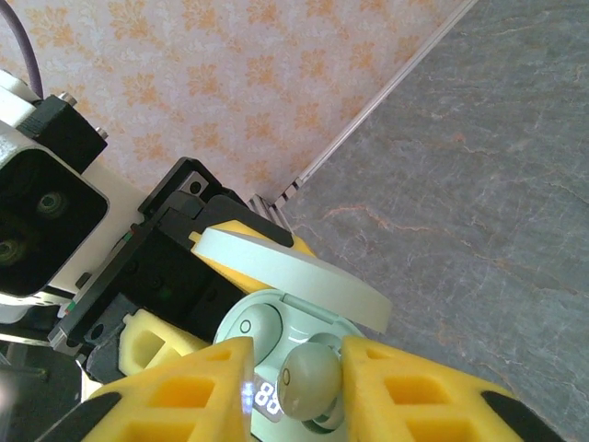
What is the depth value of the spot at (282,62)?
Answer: The z-distance from the camera to the spot at (282,62) is 59.4 centimetres.
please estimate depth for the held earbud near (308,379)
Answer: By my estimate, the held earbud near (308,379) is 8.6 centimetres from the camera.
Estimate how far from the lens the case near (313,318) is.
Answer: The image puts the case near (313,318) at a depth of 10.7 centimetres.
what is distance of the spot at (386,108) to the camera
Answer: From where the picture was taken, the spot at (386,108) is about 59.1 centimetres away.
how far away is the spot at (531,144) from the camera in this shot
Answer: In camera coordinates, the spot at (531,144) has a depth of 40.8 centimetres.
